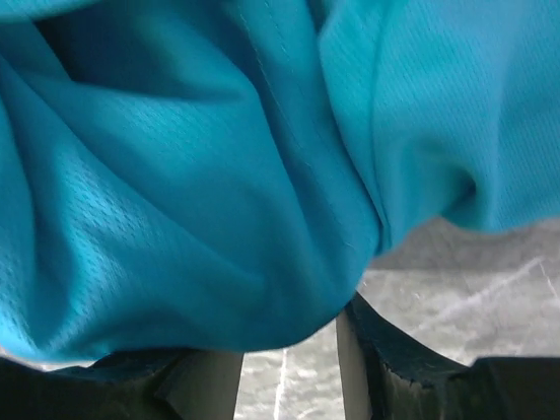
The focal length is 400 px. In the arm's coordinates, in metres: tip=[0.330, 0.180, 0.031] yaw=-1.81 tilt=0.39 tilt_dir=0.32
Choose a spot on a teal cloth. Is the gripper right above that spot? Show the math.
Teal cloth: at (197, 167)
Where the gripper would land: (302, 263)
Error right in the picture ≈ -0.009 m
Error up in the picture ≈ 0.063 m
Picture right, in the arm's axes = (cos(yaw), sin(yaw)) = (cos(-1.81), sin(-1.81)) = (-0.237, -0.972)
Picture up, in the arm's axes = (-sin(yaw), cos(yaw)) = (0.972, -0.237)
Move = error right × picture right + error up × picture up = -0.009 × (-0.237, -0.972) + 0.063 × (0.972, -0.237) = (0.063, -0.006) m
Goal = tip + move = (0.330, 0.180) + (0.063, -0.006) = (0.393, 0.174) m
Distance to move = √(0.063² + (-0.006)²) = 0.063 m
Lined up (within 0.02 m)? 0.063 ≥ 0.02, so no
